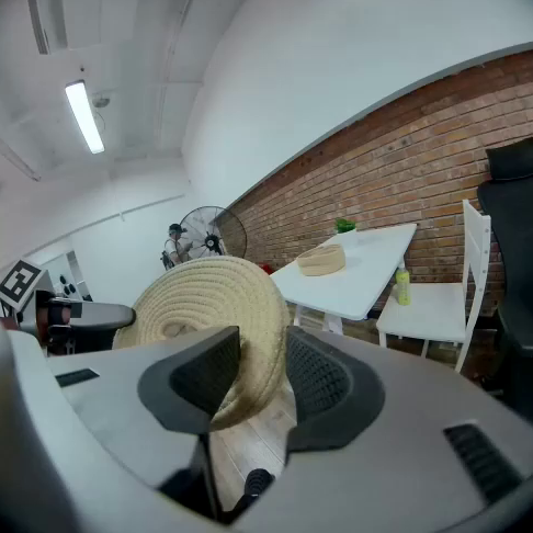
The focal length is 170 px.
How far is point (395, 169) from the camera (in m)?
0.734
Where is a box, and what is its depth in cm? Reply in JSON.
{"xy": [320, 260], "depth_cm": 64.4}
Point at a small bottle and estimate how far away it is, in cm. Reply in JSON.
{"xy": [403, 285], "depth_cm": 62.6}
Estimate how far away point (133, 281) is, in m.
2.419
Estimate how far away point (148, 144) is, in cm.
239.7
